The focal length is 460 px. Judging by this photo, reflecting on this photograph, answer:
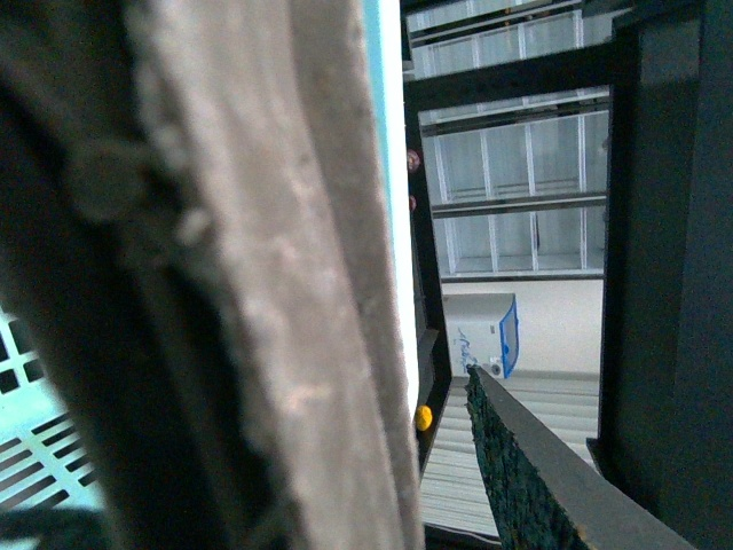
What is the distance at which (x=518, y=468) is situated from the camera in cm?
7.5

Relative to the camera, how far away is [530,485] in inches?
2.81

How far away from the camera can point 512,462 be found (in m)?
0.078

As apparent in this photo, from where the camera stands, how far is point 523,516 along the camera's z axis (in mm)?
75

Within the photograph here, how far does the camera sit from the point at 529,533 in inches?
2.87

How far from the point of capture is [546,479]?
0.068 m
